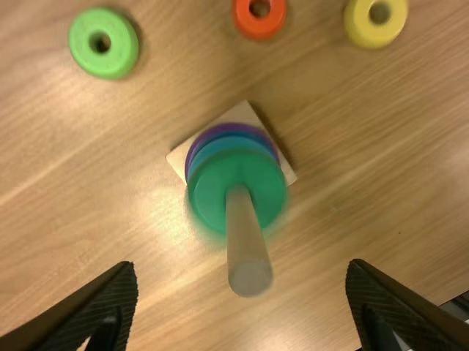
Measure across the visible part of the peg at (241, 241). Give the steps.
True span ≈ 1.4 cm
Endpoints: (226, 243), (264, 240)
Apparent span = √((264 - 226)² + (243 - 240)²) = 38 px
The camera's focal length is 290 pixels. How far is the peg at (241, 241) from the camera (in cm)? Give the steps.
Depth = focal length · true span / apparent span = 290 · 1.4 / 38 = 10.7 cm
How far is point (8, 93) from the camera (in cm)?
24.4
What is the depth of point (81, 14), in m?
0.21
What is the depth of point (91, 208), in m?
0.27
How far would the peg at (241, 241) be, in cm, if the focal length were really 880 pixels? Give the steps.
Depth = focal length · true span / apparent span = 880 · 1.4 / 38 = 32.4 cm
